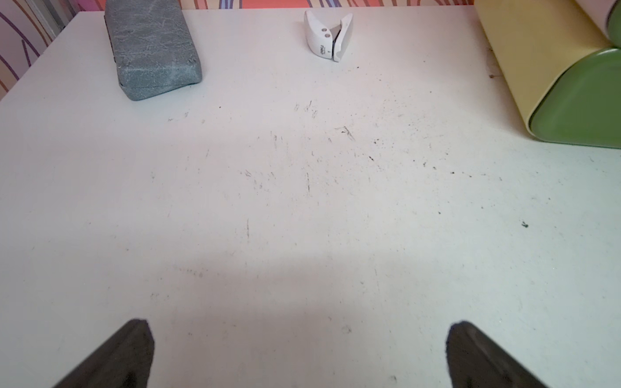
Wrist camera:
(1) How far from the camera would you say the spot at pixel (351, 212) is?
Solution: 0.199 m
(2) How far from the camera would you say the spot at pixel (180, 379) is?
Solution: 0.148 m
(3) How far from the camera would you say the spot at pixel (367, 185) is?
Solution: 0.211 m
